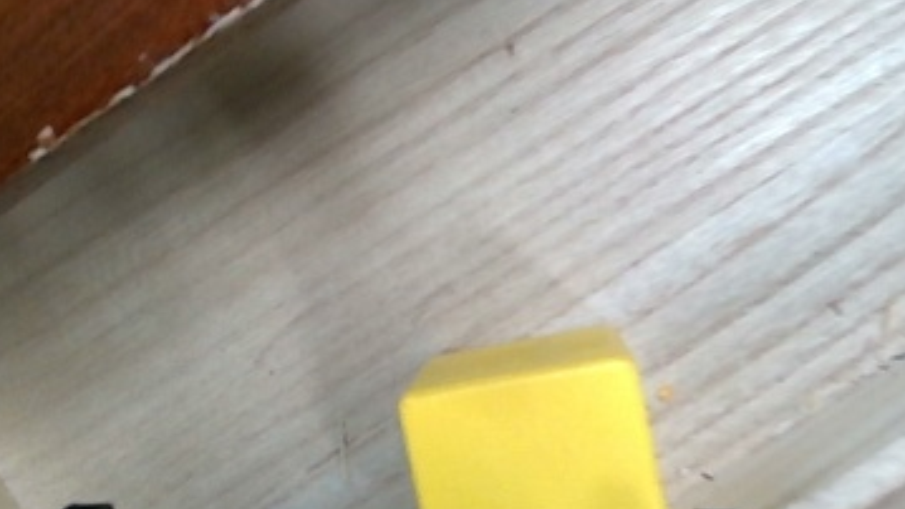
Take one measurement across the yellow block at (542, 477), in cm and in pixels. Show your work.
Actual size ≈ 4.8 cm
Opposite edges: (420, 502), (655, 455)
Apparent size = √((655 − 420)² + (502 − 455)²) = 240 px
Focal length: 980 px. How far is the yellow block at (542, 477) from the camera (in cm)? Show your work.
Distance = focal length × actual size ÷ apparent size = 980 × 4.8 ÷ 240 = 19.6 cm
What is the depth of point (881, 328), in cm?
24.0
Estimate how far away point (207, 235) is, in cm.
25.1
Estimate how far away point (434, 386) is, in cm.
20.2
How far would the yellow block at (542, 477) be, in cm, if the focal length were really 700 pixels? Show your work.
Distance = focal length × actual size ÷ apparent size = 700 × 4.8 ÷ 240 = 14.0 cm
